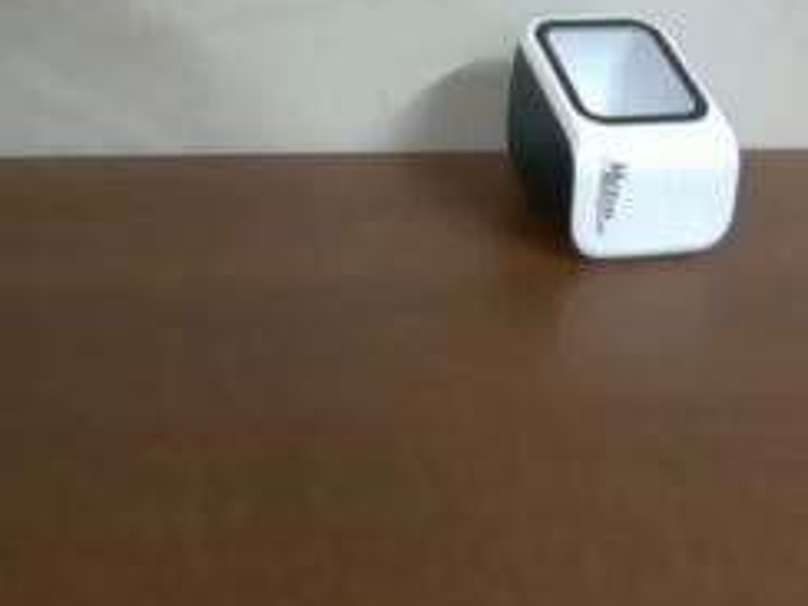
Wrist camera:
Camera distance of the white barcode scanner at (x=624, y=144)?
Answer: 519 millimeters
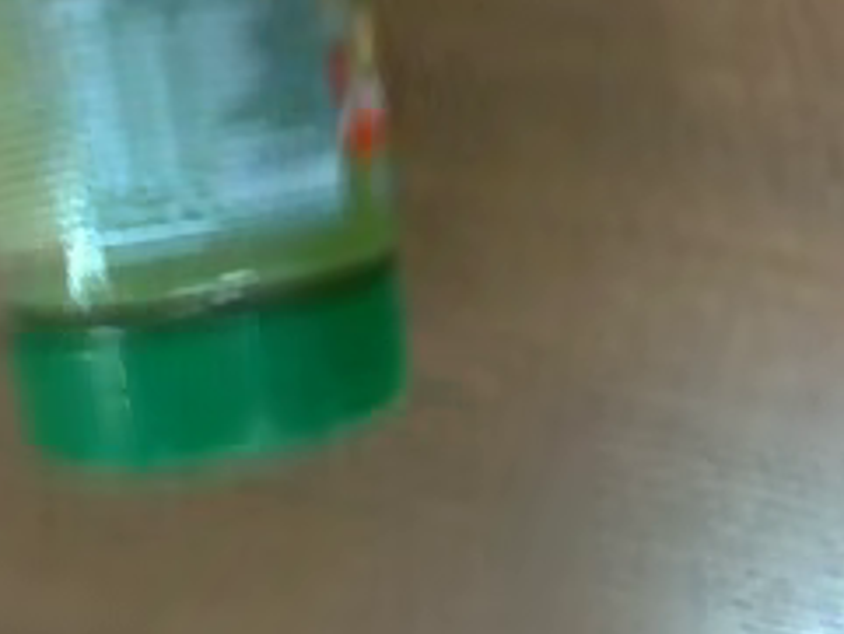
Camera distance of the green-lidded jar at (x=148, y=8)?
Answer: 154 millimeters
